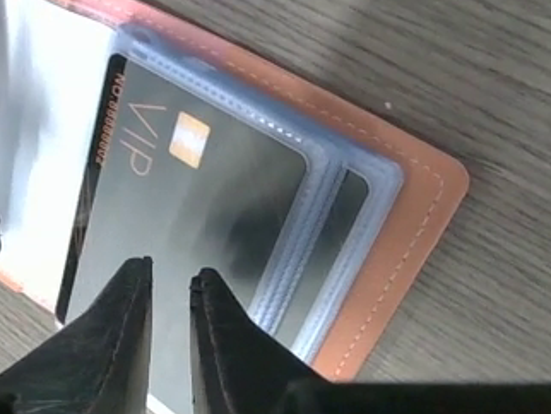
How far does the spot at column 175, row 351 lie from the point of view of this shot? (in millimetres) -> I'd estimate 169 mm.
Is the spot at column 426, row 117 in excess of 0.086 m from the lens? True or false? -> true
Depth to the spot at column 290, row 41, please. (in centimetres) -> Roughly 14.4 cm from the viewpoint.
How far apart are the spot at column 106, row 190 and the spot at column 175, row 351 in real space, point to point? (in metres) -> About 0.044 m.
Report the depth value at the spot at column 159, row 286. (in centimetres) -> 16.6 cm.
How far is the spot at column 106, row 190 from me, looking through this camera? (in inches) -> Approximately 6.5 in.
